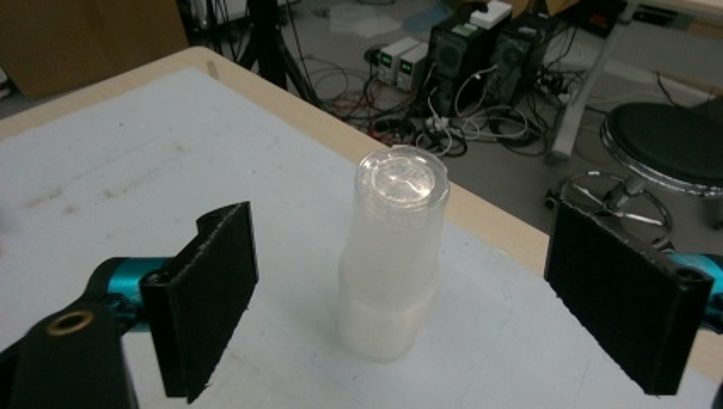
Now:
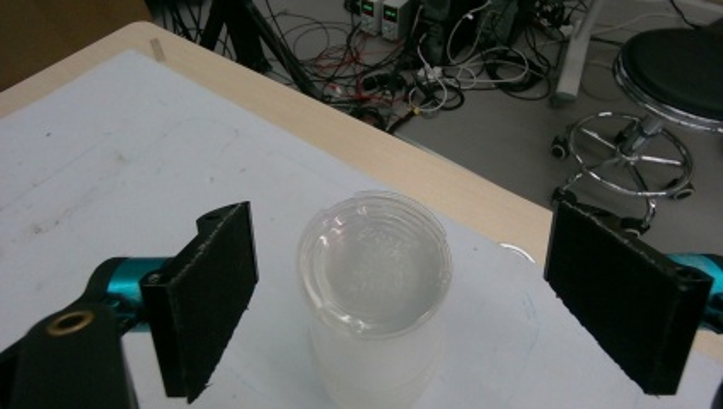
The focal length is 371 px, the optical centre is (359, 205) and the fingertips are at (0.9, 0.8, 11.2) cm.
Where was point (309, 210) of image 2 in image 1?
[333, 203]
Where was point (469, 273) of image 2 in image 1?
[459, 262]
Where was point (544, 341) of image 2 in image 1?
[517, 317]
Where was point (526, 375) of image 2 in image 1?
[500, 340]
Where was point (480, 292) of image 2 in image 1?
[467, 276]
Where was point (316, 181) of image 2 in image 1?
[339, 181]
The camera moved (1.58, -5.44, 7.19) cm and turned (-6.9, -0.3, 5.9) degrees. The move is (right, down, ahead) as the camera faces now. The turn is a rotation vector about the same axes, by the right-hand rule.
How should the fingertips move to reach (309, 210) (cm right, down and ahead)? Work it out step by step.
Same point in image 1: (333, 203)
Lens distortion: small
Without the rotation = (333, 203) rotated by (6.9, 0.3, -5.9) degrees = (332, 161)
Shift in y = 161 − 210 = -49 px
Pixels from centre = 161 − 205 = -44 px
Depth = (focal length × move down − pixels from centre × move ahead) / shift = (371 × (-5.44) − (-44) × 7.19) / (-49) = (-2018.24 − (-316.36)) / (-49) = -1701.88 / (-49) = 34.7 cm
Right of the camera = (x − centre x) × depth / focal length = (309 − 359) × 34.7 / 371 = -4.7 cm
Down from the camera = (y − centre y) × depth / focal length = (210 − 205) × 34.7 / 371 = 0.5 cm
From the fingertips = (right, down, depth) − fingertips = (-4.7, 0.5, 34.7) − (0.9, 0.8, 11.2) = (-5.6, -0.3, 23.5) cm
Between the fingers? no
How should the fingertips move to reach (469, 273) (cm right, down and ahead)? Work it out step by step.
Same point in image 1: (459, 262)
Lens distortion: small
Without the rotation = (459, 262) rotated by (6.9, 0.3, -5.9) degrees = (463, 206)
Shift in y = 206 − 273 = -67 px
Pixels from centre = 206 − 205 = 1 px
Depth = (focal length × move down − pixels from centre × move ahead) / shift = (371 × (-5.44) − 1 × 7.19) / (-67) = (-2018.24 − 7.19) / (-67) = -2025.43 / (-67) = 30.2 cm
Right of the camera = (x − centre x) × depth / focal length = (469 − 359) × 30.2 / 371 = 9.0 cm
Down from the camera = (y − centre y) × depth / focal length = (273 − 205) × 30.2 / 371 = 5.5 cm
From the fingertips = (right, down, depth) − fingertips = (9.0, 5.5, 30.2) − (0.9, 0.8, 11.2) = (8.1, 4.7, 19.0) cm
Between the fingers? no
